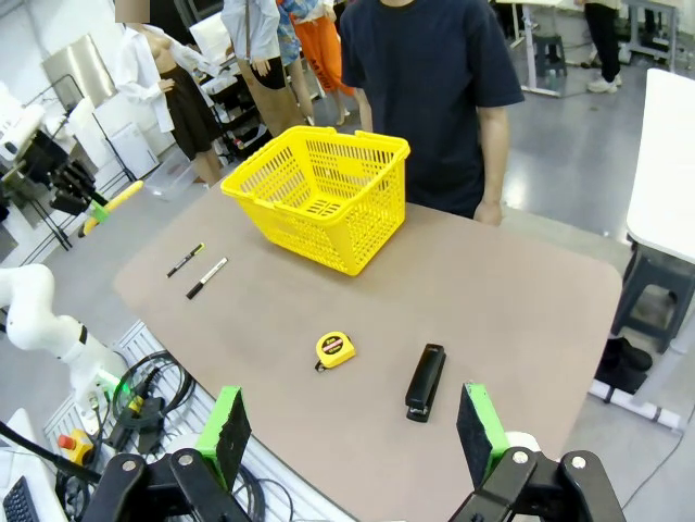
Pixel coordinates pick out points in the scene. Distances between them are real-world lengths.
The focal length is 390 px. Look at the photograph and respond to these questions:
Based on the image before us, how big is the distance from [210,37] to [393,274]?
2821 millimetres

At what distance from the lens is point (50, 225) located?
3114mm

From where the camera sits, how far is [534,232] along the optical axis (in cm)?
192.6

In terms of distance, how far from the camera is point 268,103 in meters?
2.184

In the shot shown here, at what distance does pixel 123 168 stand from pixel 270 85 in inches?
98.80

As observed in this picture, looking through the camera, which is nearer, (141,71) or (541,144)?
(141,71)

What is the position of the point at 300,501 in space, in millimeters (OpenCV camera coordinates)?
(-88, 427, 649)

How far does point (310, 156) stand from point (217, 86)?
2.265 meters

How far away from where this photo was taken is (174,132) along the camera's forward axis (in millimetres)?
2220

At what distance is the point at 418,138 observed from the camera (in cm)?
87.9

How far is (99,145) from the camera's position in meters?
3.406

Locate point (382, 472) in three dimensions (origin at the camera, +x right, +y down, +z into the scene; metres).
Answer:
(0.051, 0.288, 0.519)

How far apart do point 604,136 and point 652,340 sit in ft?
5.687

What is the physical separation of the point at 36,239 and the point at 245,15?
10.247ft

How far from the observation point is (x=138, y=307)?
93.2 centimetres

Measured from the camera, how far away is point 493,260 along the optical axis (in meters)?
0.720

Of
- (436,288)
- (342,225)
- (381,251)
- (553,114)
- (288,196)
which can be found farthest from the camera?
(553,114)

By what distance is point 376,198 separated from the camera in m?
0.710

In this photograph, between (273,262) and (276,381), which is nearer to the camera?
(276,381)

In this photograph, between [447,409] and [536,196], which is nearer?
[447,409]

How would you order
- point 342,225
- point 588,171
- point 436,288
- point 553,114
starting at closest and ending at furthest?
point 342,225 → point 436,288 → point 588,171 → point 553,114

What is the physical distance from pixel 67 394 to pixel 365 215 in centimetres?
237.7

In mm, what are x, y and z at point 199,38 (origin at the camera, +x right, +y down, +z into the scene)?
(-1133, -1787, 2507)
